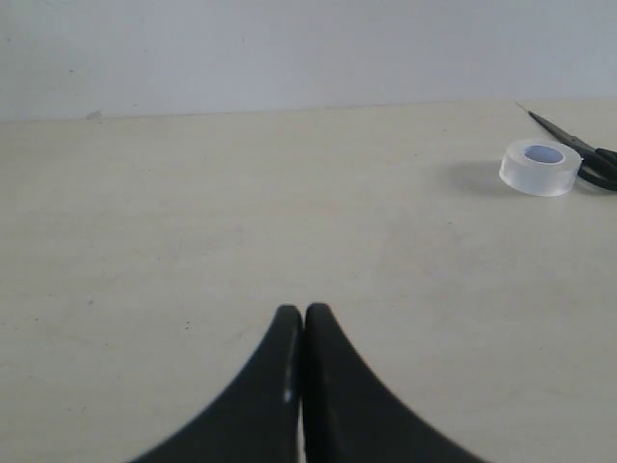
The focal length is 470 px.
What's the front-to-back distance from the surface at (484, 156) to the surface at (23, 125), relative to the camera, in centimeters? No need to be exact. 9 cm, approximately.
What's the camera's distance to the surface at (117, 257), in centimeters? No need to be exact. The depth is 41 cm.
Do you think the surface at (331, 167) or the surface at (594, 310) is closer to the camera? I'd say the surface at (594, 310).
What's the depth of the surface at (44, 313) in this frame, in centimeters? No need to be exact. Its depth is about 36 cm.
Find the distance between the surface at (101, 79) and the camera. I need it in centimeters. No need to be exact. 62 cm.
